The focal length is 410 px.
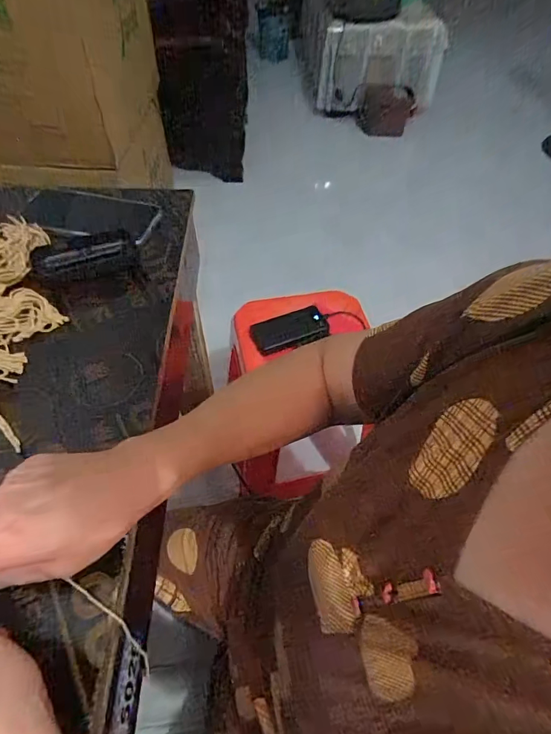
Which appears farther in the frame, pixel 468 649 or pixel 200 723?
pixel 200 723

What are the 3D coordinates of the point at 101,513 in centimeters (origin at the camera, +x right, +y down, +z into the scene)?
(-11.0, 9.3, 26.1)

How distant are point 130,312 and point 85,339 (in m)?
0.054

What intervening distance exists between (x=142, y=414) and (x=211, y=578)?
0.287 meters

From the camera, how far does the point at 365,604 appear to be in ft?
0.816

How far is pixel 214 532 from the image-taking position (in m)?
0.559

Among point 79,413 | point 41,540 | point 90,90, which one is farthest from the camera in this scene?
point 90,90

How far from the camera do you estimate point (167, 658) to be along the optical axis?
892 mm

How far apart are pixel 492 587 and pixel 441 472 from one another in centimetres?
6.3

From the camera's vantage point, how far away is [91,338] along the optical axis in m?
0.418

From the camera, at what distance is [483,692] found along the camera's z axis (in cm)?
16.5

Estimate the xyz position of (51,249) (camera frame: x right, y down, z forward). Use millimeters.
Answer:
(-248, -130, 457)

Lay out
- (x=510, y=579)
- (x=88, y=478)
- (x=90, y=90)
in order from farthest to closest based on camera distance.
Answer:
(x=90, y=90)
(x=88, y=478)
(x=510, y=579)

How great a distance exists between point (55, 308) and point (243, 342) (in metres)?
0.456

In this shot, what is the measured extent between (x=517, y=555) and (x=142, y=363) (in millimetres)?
338

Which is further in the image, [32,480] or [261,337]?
[261,337]

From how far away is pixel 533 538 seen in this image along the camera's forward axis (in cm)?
17.1

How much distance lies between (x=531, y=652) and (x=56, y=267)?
0.499 m

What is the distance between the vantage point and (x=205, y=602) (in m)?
0.534

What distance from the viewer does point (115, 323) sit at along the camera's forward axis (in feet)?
1.413

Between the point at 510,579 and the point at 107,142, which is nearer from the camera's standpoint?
the point at 510,579

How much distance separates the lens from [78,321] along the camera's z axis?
42.6 cm

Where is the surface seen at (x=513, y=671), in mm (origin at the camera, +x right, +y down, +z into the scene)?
(91, 117, 158)
